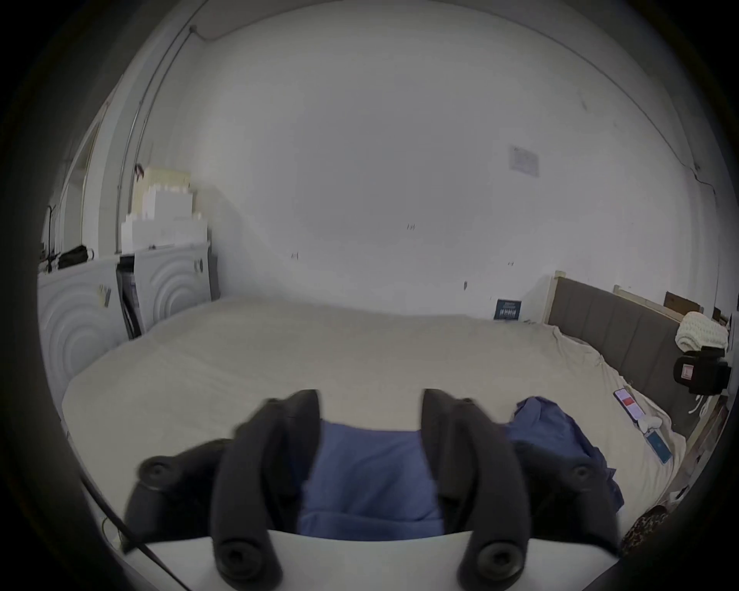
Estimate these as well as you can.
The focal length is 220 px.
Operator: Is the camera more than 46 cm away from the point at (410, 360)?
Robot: Yes
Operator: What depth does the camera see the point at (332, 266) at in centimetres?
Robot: Around 119.6 cm
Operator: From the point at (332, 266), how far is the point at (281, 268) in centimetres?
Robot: Around 32.6 cm
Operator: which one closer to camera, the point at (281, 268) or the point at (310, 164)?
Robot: The point at (310, 164)
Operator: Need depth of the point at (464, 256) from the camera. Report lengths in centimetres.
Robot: Around 111.0 cm
